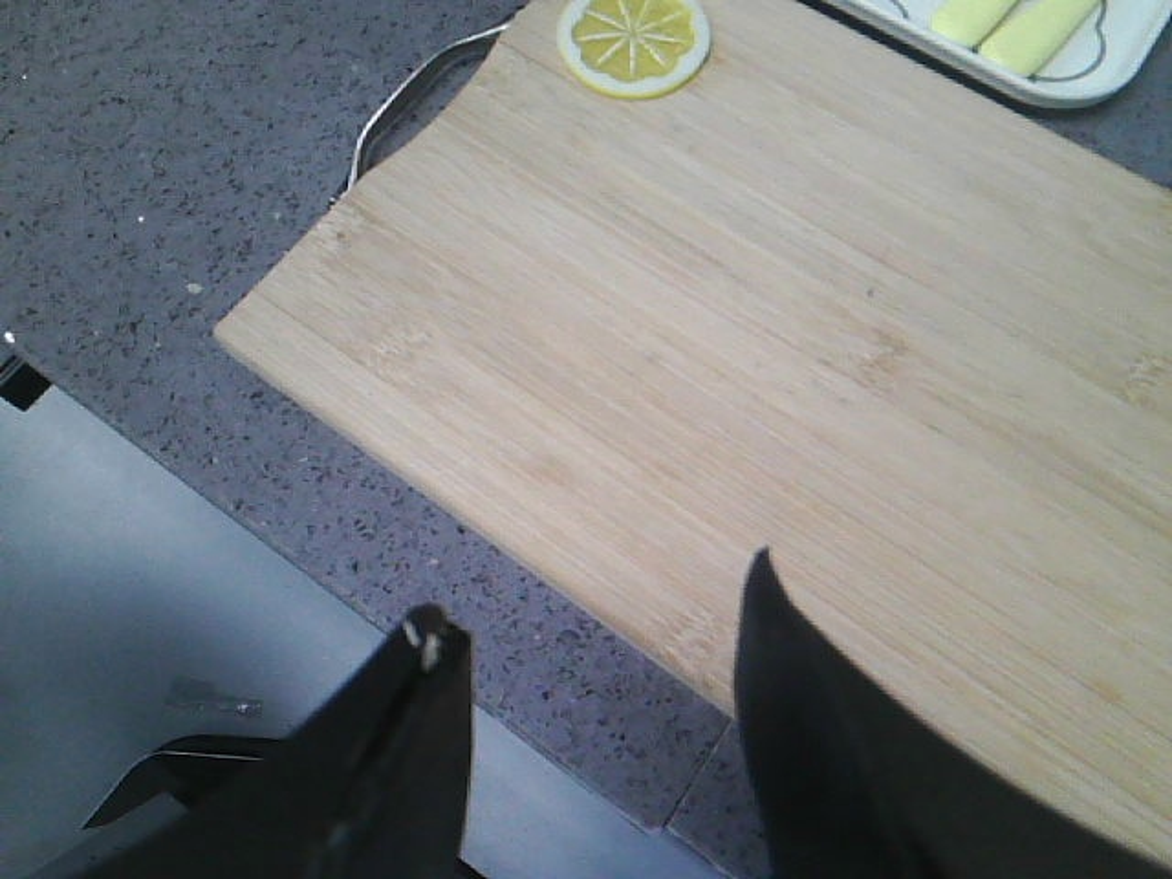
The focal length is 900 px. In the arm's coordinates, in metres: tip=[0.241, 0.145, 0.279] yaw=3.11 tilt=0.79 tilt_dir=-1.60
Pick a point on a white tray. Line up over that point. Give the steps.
White tray: pixel (1101, 59)
Where the gripper would land: (604, 762)
Gap right in the image ~ 0.203 m
Gap up in the image ~ 0.257 m
Image right, in the arm's axes = (cos(yaw), sin(yaw)) = (cos(3.11), sin(3.11)) = (-1.000, 0.032)
Image up, in the arm's axes = (-sin(yaw), cos(yaw)) = (-0.032, -1.000)
Move = gap right * image right + gap up * image up = 0.203 * (-1.000, 0.032) + 0.257 * (-0.032, -1.000) = (-0.211, -0.251) m
New position = tip + move = (0.241, 0.145) + (-0.211, -0.251) = (0.030, -0.106) m
Length of the move = sqrt((-0.211)**2 + (-0.251)**2) = 0.328 m
Lined up to begin with (within 0.02 m)? 0.328 >= 0.02, so no
